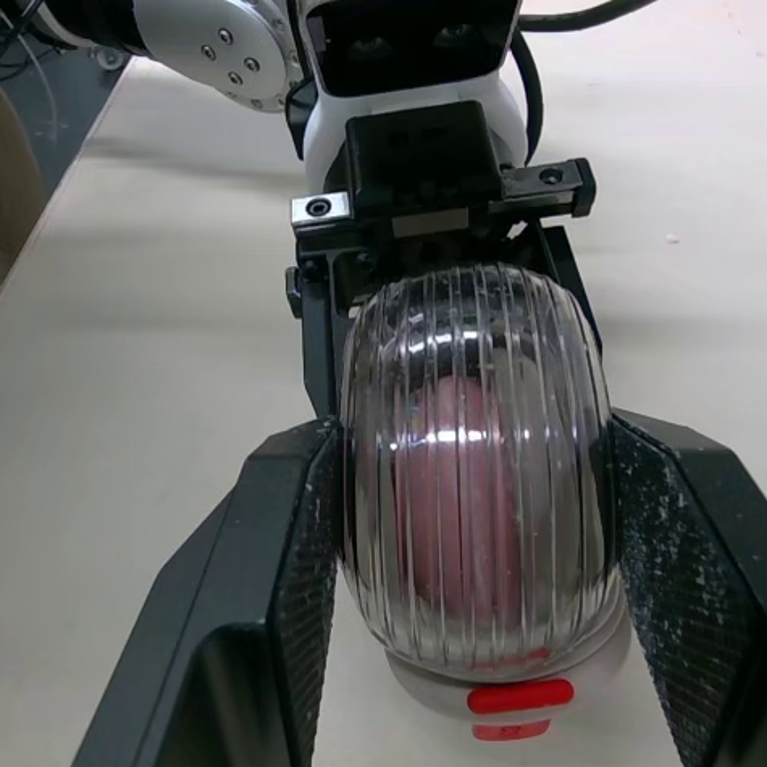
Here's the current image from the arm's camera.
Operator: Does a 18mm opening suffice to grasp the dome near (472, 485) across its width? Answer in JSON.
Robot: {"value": false}
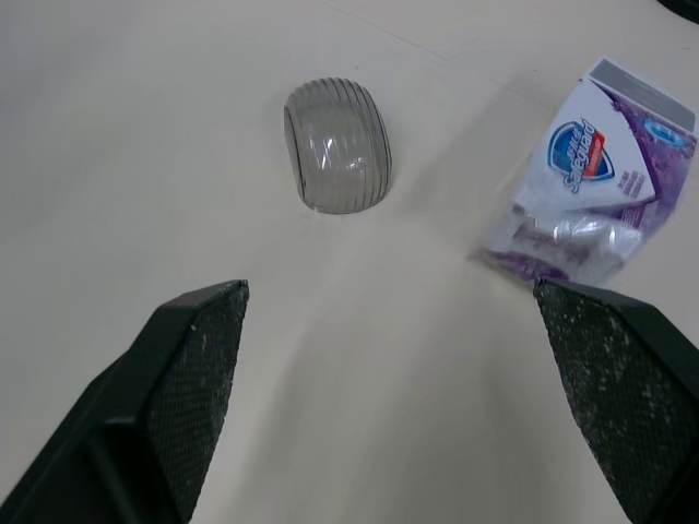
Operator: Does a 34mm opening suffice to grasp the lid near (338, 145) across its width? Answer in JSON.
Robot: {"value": false}
